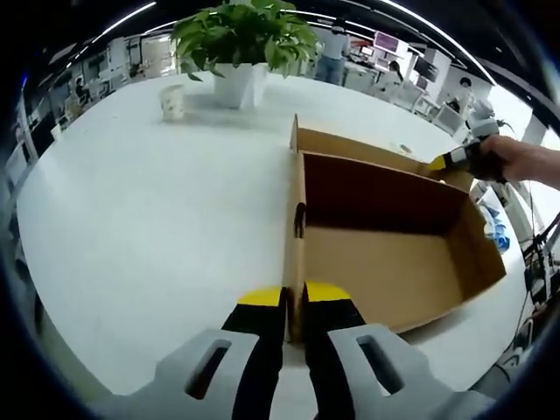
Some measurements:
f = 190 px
est. distance the spot at pixel 258,130 to the spot at pixel 233,119 (inches):
3
the spot at pixel 254,288 → the spot at pixel 390,203 length (inches):
7
estimated depth of the spot at pixel 254,288 (inches):
7
the spot at pixel 258,130 distance from lens (inches):
14
the spot at pixel 313,88 depth from viewpoint (inches):
26
the spot at pixel 313,88 → the spot at pixel 223,200 length (inches):
27
depth diff the spot at pixel 233,119 - the spot at pixel 390,203 (inches):
7
